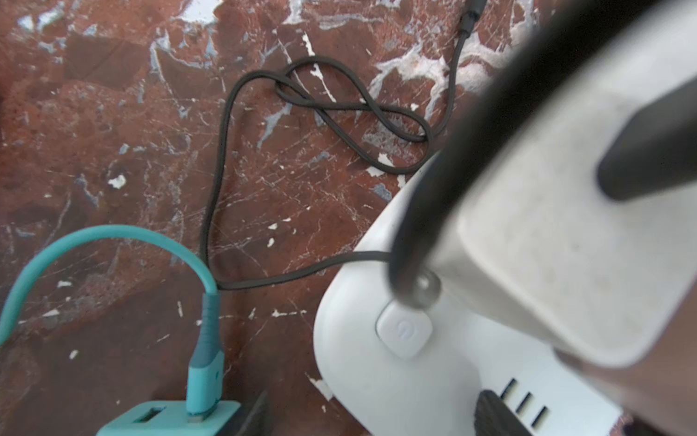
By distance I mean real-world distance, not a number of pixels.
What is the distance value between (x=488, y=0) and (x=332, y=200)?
0.110 meters

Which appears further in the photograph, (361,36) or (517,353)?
(361,36)

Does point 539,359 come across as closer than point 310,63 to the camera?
Yes

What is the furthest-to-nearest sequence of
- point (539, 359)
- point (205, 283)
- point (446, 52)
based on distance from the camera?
point (446, 52) > point (205, 283) > point (539, 359)

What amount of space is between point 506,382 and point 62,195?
17.8 centimetres

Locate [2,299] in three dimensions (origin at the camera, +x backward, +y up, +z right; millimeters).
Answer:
(-131, -30, -134)

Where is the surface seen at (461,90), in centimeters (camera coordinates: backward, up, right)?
(-13.6, 5.2, 5.0)

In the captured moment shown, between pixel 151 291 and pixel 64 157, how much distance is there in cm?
6.2

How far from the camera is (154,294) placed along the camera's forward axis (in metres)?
0.130

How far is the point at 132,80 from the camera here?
14.0cm

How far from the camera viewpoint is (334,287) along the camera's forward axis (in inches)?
3.86

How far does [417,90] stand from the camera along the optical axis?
13.6 cm

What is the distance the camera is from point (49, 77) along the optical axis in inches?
5.54

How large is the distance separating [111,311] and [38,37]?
0.110 m

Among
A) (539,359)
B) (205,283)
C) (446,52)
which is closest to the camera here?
(539,359)

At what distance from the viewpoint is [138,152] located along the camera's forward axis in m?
0.136

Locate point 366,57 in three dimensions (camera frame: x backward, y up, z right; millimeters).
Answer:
(-138, 65, 8)

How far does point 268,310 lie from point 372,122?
0.277 feet

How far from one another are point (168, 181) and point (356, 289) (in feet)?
0.301

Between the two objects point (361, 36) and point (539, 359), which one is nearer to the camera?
point (539, 359)

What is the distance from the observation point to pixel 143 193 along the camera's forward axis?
0.441 ft

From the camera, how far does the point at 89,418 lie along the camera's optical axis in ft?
0.412

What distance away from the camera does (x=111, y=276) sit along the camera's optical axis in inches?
5.16
